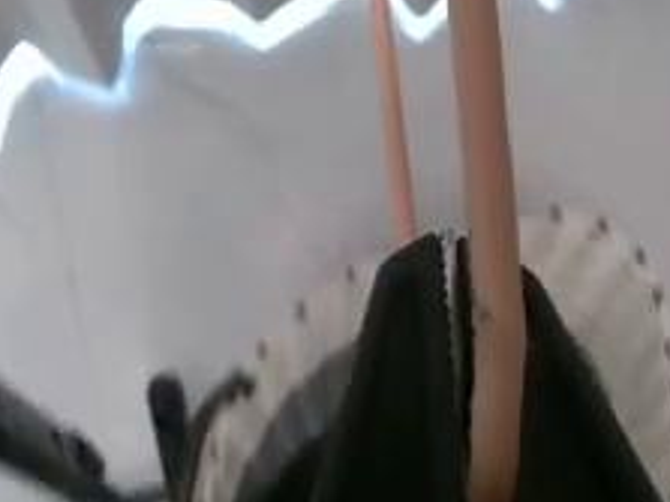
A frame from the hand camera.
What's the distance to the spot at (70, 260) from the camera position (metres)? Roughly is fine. 1.19 metres.
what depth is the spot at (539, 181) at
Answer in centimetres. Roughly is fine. 122 centimetres.
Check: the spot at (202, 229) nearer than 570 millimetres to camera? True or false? False.
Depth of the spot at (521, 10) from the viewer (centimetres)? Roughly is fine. 131 centimetres.
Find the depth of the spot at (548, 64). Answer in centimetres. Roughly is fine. 128 centimetres.
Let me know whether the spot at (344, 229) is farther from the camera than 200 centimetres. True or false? False.
